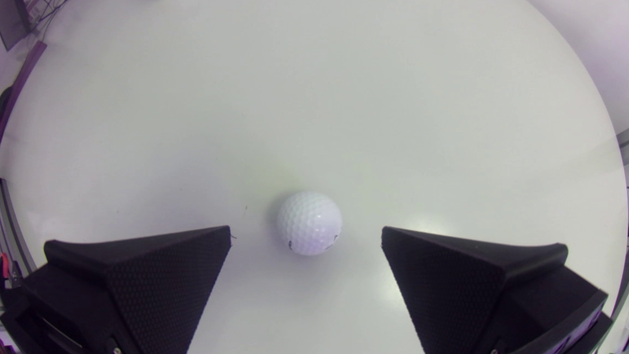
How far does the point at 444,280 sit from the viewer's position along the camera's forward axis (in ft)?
0.211

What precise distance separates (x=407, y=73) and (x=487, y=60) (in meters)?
0.126

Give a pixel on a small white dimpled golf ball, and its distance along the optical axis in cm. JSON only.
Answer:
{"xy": [309, 223], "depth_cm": 15.1}

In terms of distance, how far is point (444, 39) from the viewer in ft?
0.762

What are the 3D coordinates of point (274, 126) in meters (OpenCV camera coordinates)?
(-0.034, -0.042, 0.209)

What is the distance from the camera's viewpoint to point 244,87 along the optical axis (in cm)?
21.9

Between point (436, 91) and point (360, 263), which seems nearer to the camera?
point (360, 263)

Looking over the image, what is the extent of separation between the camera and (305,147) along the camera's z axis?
204 millimetres

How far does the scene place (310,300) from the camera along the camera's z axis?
176mm

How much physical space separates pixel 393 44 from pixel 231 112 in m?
0.179

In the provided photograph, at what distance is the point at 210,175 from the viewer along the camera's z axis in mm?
200

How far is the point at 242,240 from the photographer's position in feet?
0.615

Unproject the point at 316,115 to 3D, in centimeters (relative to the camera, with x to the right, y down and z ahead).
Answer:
(0.2, -5.3, 21.0)

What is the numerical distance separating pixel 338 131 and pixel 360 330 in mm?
165

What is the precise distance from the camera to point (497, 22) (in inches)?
9.70

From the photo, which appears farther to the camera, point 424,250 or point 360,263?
point 360,263

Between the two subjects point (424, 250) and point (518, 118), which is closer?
point (424, 250)

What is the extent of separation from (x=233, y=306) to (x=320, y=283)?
0.239 ft
